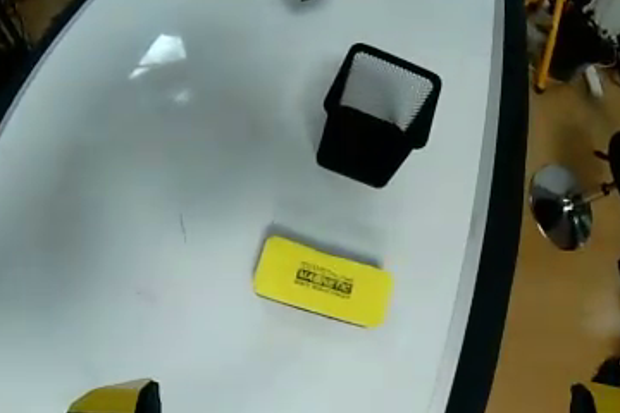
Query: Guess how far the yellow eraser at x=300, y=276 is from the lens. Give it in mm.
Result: 284
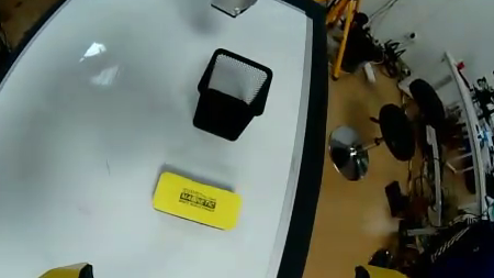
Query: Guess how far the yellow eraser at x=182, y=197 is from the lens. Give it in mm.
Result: 284
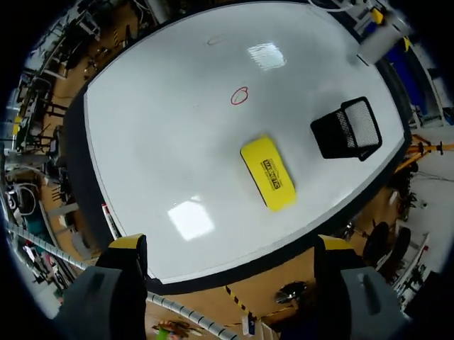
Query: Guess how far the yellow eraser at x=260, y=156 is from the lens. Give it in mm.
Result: 214
